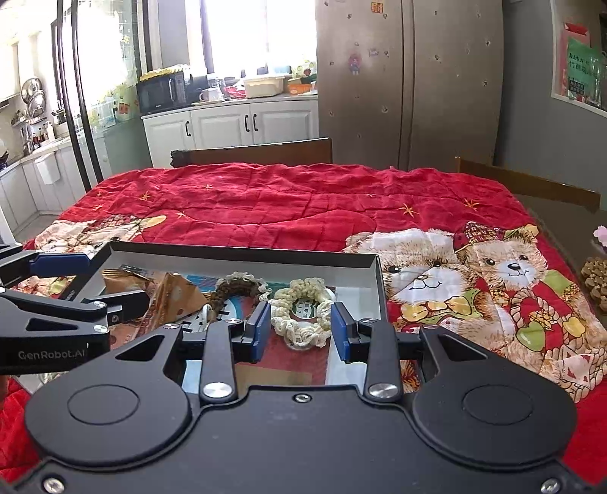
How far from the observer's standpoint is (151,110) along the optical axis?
5.705 feet

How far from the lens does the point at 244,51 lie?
180.2 cm

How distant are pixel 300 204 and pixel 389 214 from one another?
0.129m

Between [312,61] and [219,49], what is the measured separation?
2.762 feet

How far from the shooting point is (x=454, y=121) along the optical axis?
1105 mm

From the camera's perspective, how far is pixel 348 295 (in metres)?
0.255

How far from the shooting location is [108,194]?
20.75 inches

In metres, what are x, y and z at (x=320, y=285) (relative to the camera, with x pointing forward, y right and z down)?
(0.248, 0.016, 0.041)

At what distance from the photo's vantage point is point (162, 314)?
22.4 centimetres

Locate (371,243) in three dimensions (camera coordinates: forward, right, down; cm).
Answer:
(33.2, 8.3, 0.5)

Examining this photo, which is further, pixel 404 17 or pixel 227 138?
pixel 227 138

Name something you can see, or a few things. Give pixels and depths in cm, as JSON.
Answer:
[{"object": "tray", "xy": [374, 289], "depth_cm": 24.1}, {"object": "red-quilted counter", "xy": [288, 205], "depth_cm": 41.6}]

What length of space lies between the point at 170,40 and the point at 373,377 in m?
2.575

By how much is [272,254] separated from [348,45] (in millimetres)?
1172

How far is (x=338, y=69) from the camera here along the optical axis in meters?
1.099

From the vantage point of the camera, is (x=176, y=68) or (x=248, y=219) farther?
(x=176, y=68)

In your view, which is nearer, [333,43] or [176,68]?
[333,43]

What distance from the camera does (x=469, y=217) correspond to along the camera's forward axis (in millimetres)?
366
